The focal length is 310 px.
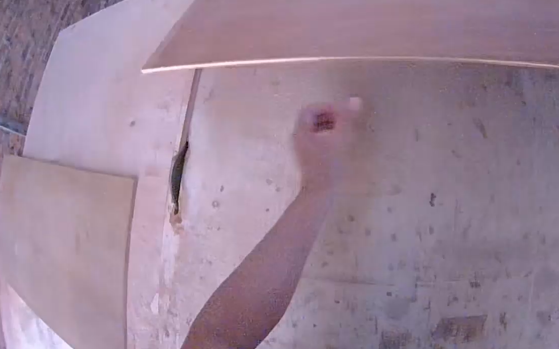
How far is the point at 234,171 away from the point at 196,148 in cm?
11.2

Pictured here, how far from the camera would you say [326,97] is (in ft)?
1.91

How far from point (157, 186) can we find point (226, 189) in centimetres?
18.6

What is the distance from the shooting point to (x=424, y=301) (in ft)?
1.49

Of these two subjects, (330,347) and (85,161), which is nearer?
(330,347)

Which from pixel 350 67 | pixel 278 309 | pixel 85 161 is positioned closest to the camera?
pixel 278 309

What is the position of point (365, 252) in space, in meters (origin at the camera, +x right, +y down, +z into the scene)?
(0.144, 0.136, 0.510)

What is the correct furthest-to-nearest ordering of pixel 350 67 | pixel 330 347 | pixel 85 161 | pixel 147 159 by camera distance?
pixel 85 161, pixel 147 159, pixel 350 67, pixel 330 347

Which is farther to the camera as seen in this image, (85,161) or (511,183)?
(85,161)

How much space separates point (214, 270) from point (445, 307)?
0.44 meters

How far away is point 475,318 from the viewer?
16.13 inches

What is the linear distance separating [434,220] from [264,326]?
1.043 ft

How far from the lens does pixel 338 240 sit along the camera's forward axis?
0.53m

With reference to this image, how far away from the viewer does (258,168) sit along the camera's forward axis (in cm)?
61.9

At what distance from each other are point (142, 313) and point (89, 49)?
88.5 cm

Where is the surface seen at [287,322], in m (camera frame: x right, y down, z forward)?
(0.012, 0.280, 0.539)

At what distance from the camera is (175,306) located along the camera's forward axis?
24.92 inches

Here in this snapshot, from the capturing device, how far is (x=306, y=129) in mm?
417

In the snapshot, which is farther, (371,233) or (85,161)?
(85,161)

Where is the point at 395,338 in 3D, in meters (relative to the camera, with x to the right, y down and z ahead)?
(0.192, 0.290, 0.458)

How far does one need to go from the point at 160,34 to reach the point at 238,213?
0.52 metres

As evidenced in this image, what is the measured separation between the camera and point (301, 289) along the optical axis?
0.54 m

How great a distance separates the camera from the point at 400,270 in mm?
477
